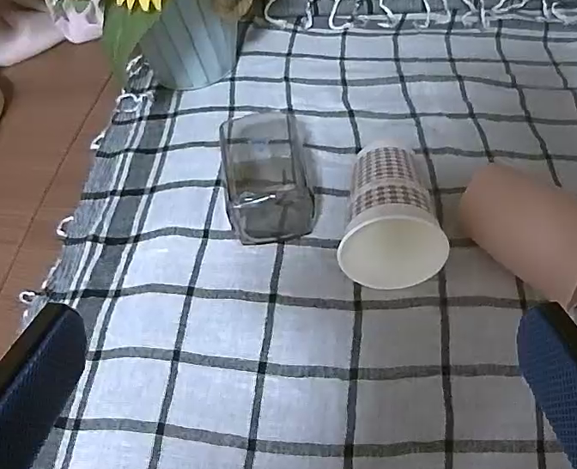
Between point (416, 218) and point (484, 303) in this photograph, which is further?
point (484, 303)

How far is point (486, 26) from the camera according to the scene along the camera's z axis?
0.568 meters

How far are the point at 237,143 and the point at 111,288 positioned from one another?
6.27 inches

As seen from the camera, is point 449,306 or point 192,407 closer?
point 192,407

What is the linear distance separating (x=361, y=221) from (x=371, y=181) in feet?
0.131

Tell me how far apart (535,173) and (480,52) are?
0.195m

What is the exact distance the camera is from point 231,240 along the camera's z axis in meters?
0.415

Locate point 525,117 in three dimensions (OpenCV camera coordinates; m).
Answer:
(0.234, -0.110, 0.473)

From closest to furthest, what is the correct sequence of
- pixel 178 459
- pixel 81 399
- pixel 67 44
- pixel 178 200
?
pixel 178 459 < pixel 81 399 < pixel 178 200 < pixel 67 44

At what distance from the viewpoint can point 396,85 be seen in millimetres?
520

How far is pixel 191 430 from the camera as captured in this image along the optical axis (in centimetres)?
32.0

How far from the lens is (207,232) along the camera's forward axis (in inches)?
16.62

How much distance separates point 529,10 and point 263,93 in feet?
1.155

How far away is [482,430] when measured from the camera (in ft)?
0.979

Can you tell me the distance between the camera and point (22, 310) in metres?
0.392

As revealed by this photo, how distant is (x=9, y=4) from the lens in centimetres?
65.5

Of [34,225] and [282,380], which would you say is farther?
[34,225]

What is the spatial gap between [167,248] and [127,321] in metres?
0.070

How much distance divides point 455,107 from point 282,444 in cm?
35.2

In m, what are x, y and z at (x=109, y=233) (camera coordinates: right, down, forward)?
(-0.151, 0.002, 0.430)

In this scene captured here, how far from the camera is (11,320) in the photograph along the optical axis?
0.387 meters

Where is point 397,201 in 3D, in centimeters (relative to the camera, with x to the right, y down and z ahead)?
(7.0, -2.1, 33.6)

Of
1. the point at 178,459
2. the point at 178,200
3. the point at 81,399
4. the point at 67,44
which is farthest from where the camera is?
the point at 67,44
